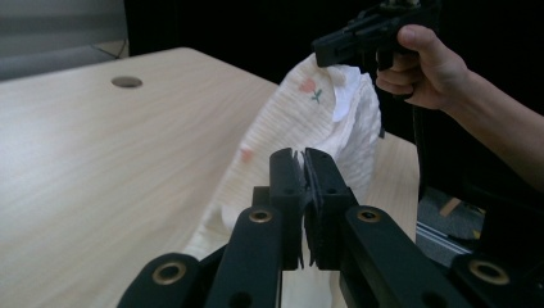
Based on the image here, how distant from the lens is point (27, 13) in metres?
1.20

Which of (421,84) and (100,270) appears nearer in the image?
(100,270)

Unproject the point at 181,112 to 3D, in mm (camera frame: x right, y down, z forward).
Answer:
(-148, -68, 454)

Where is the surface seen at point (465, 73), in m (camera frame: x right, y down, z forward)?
(0.209, -0.087, 0.300)

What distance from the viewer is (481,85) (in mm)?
313

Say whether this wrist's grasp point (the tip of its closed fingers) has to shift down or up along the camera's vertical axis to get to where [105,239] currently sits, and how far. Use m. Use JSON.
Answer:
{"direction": "down", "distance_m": 0.070}

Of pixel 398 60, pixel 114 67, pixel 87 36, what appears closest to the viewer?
pixel 398 60

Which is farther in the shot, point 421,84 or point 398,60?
point 421,84

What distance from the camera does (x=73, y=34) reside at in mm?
1381

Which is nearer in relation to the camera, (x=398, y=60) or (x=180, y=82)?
(x=398, y=60)

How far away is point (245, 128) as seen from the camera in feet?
1.50

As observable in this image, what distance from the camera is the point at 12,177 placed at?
280 mm

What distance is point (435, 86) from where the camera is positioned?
317mm

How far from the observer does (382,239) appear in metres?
0.06

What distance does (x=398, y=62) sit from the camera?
0.31 m

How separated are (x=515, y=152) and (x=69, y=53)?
1818mm

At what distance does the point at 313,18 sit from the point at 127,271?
3.426ft

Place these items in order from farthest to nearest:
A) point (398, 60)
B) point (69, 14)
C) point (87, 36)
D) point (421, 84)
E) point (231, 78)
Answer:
point (87, 36) > point (69, 14) > point (231, 78) > point (421, 84) > point (398, 60)

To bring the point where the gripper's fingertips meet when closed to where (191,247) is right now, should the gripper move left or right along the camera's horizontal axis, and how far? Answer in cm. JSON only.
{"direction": "left", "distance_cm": 8.7}

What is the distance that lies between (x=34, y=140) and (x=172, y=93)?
0.716 ft

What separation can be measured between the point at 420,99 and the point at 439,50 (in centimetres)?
7.5

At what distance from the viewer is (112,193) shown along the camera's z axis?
0.29 m

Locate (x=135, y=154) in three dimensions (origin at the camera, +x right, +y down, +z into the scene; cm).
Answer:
(-17.2, 0.0, 34.8)

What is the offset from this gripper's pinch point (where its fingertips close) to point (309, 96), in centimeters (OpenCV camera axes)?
(2.7, -6.3, 15.5)

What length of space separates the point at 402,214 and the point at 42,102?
525 mm

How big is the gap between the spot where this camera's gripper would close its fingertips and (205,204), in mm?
221

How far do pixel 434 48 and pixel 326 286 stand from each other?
0.26 metres
